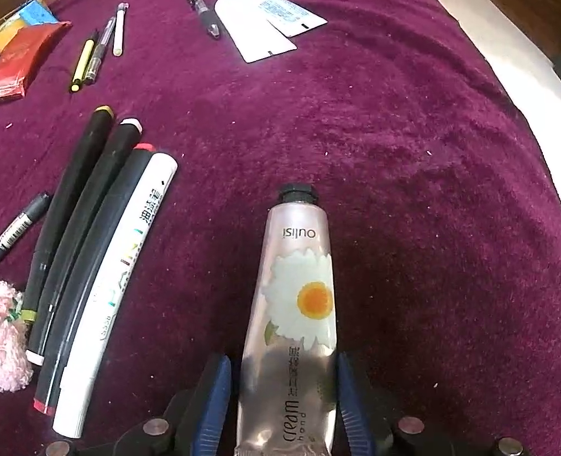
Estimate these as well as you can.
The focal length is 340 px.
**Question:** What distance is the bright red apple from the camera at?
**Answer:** I don't see any bright red apple in this image.

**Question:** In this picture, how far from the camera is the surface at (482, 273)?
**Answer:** 5.1 inches

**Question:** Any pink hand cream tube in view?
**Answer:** yes

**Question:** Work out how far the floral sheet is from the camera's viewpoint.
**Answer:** The camera can't see the floral sheet from here.

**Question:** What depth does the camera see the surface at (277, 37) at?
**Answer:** 9.2 inches

